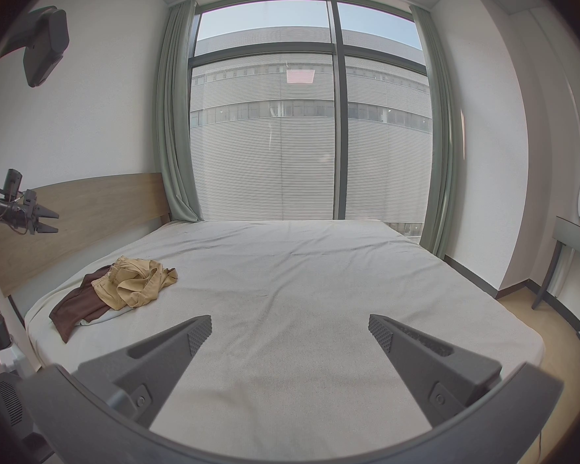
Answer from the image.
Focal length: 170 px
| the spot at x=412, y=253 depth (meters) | 0.786 |
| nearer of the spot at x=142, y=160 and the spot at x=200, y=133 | spot at x=142, y=160 |
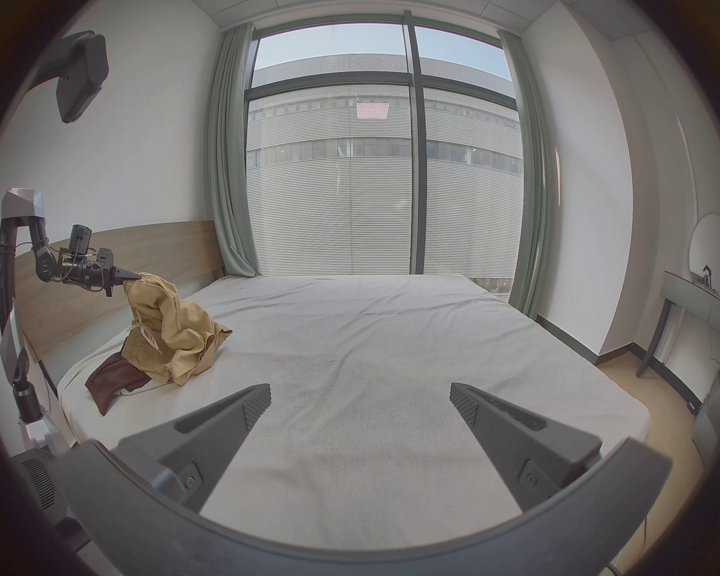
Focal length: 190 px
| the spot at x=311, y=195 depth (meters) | 1.437 |
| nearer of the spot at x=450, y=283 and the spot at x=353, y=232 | spot at x=450, y=283 |
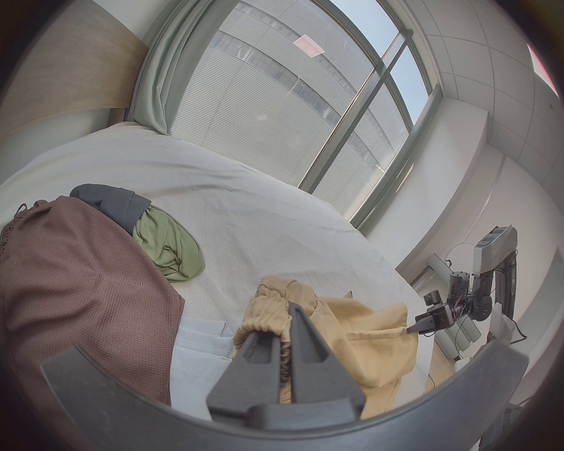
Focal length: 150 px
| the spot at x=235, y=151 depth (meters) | 1.119 |
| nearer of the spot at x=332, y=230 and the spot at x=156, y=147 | spot at x=156, y=147 |
